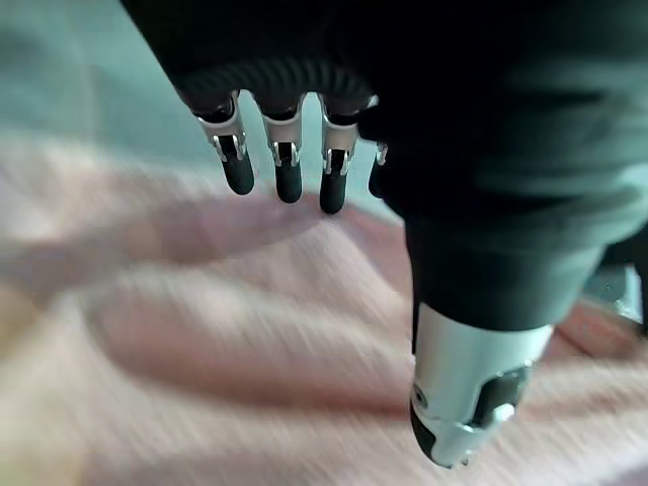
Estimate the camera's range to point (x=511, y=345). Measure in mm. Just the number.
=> 72
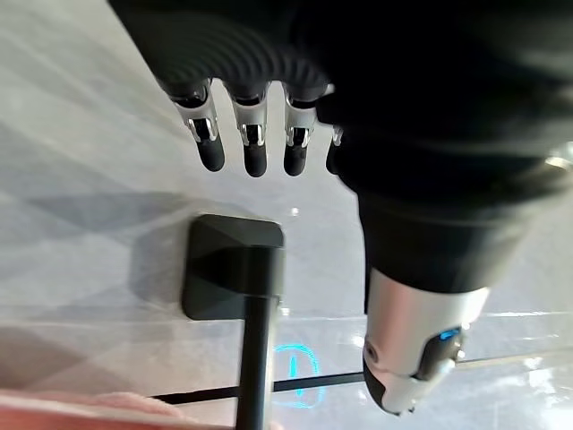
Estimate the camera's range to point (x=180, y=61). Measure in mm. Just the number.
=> 70
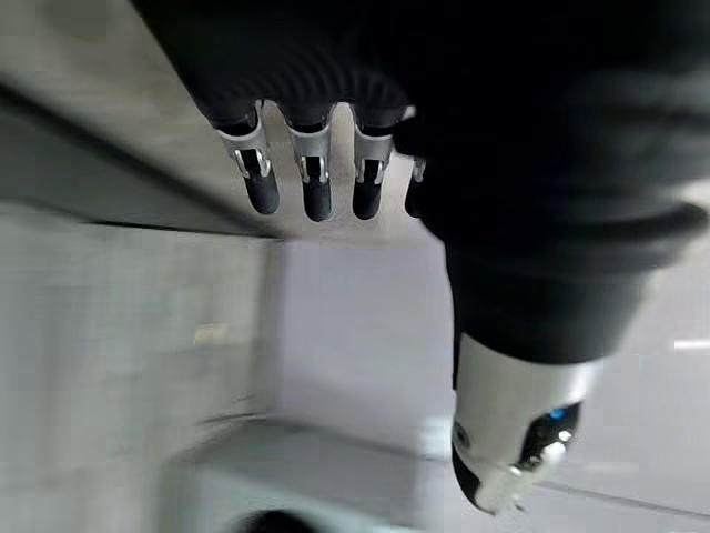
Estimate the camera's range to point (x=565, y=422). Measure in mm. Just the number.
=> 146
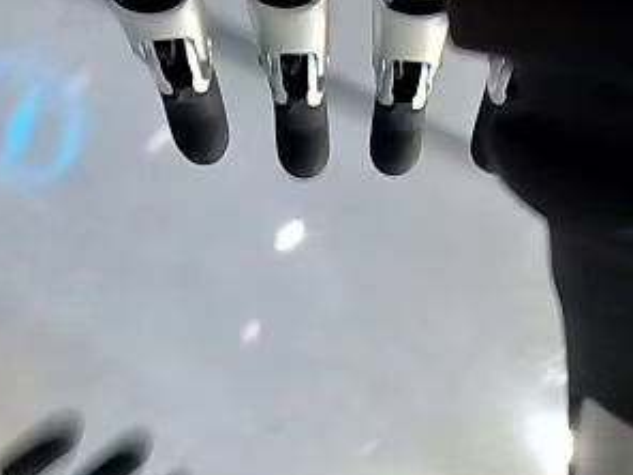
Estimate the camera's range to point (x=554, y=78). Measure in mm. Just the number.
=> 60
